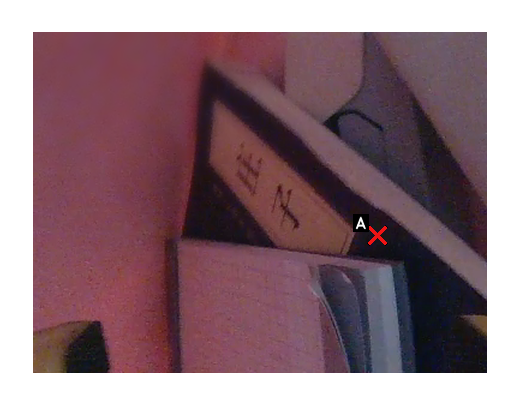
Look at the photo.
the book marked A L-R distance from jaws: Right by 0.024 m.
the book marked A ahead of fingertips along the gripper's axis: 0.022 m.
